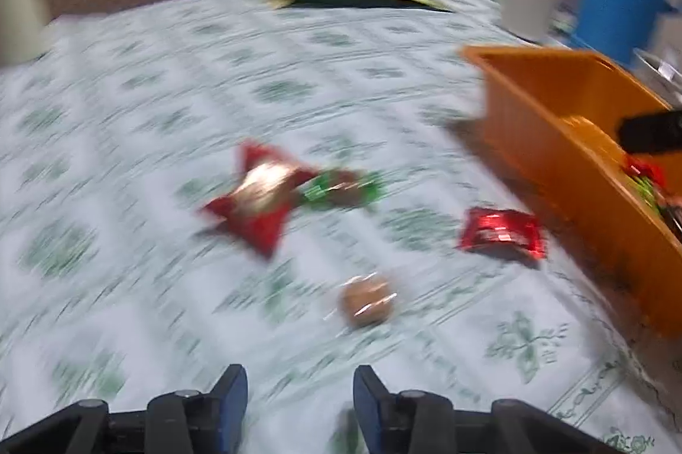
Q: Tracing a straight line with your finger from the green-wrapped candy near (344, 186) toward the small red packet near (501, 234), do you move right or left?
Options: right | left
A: right
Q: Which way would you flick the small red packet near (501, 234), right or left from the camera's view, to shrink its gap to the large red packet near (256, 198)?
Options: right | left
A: left
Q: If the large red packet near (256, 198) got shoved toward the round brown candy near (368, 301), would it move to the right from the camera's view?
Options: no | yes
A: yes
